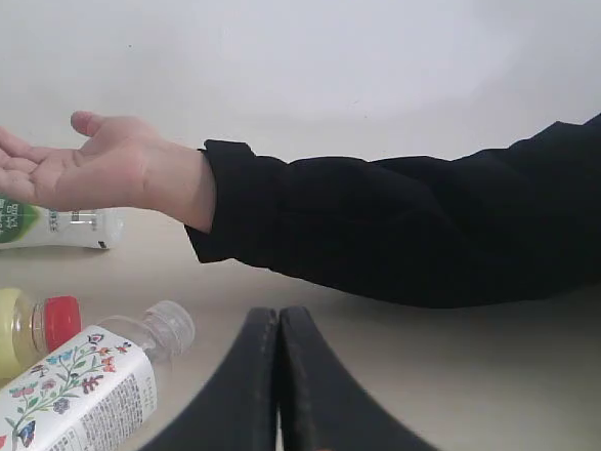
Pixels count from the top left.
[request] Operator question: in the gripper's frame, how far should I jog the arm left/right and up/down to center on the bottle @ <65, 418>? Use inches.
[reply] Go 4.0 inches to the left and 4.4 inches down.
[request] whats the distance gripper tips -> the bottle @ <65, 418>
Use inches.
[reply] Estimated at 7.1 inches.
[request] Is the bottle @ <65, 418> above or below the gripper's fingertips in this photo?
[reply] In the photo, the bottle @ <65, 418> is below the gripper's fingertips.
